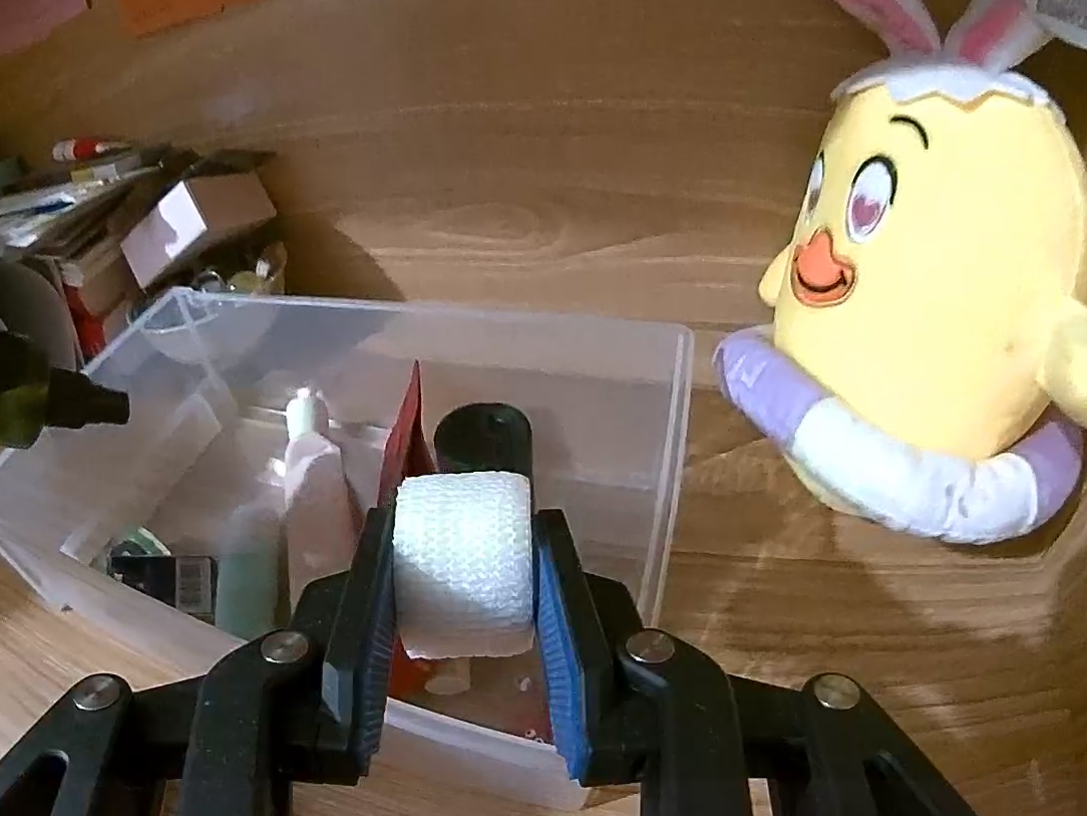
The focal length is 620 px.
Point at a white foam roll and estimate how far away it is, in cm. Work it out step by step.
Location: (460, 537)
Edge pixels: (460, 473), (465, 656)
Span in pixels = √((465 - 460)² + (656 - 473)²) = 183 px
True span ≈ 3.5 cm
Depth = focal length × true span / span in pixels = 620 × 3.5 / 183 = 11.9 cm
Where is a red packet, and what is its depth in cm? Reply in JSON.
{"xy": [410, 447], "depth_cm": 19.7}
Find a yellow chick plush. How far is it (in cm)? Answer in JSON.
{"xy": [934, 360], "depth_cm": 14.7}
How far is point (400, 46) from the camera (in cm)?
29.5
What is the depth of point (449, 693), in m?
0.196
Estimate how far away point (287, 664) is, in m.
0.072
